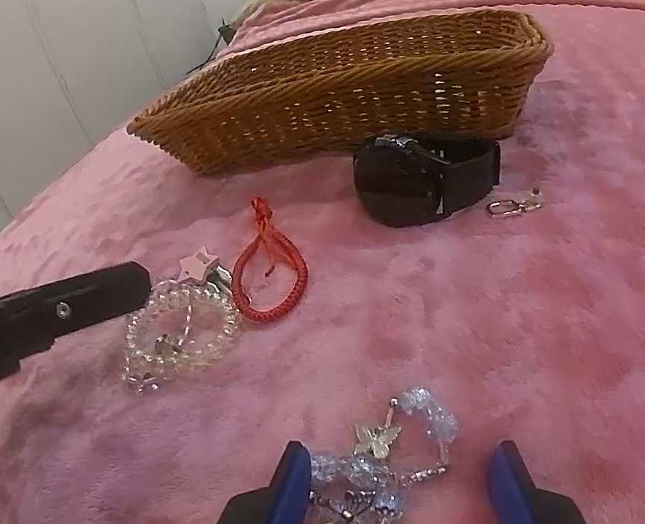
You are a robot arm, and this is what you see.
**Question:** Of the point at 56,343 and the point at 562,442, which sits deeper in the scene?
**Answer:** The point at 56,343

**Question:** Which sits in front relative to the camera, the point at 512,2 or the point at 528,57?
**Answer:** The point at 528,57

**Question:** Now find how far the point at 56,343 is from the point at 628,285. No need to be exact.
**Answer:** 0.28 meters

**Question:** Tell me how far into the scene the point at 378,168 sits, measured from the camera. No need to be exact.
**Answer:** 0.21 meters

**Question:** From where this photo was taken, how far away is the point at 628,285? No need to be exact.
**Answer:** 0.14 meters

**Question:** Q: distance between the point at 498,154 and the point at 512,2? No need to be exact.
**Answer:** 0.83 meters

